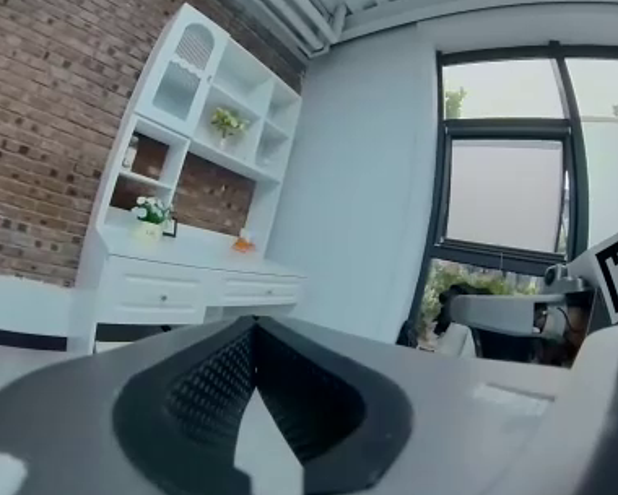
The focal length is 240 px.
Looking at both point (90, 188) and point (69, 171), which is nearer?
point (69, 171)

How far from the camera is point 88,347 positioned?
57.9 centimetres

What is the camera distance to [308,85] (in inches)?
76.78

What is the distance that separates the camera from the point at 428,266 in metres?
1.622

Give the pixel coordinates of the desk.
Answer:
[173, 277]

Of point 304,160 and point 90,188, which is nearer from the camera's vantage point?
point 90,188

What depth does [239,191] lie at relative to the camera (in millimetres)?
1695

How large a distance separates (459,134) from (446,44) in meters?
0.770

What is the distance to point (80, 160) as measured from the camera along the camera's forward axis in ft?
2.659

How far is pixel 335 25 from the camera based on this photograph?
1.553 m

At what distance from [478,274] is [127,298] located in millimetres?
1806

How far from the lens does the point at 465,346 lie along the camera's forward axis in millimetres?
1221

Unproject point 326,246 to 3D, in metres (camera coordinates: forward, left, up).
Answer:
(1.673, -0.115, 0.004)

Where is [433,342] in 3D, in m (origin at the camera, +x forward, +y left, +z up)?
(1.591, -0.819, -0.633)

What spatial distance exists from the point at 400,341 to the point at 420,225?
26.68 inches

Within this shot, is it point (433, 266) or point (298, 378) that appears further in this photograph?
point (433, 266)

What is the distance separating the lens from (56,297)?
0.847 meters

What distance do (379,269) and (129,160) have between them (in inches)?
57.87
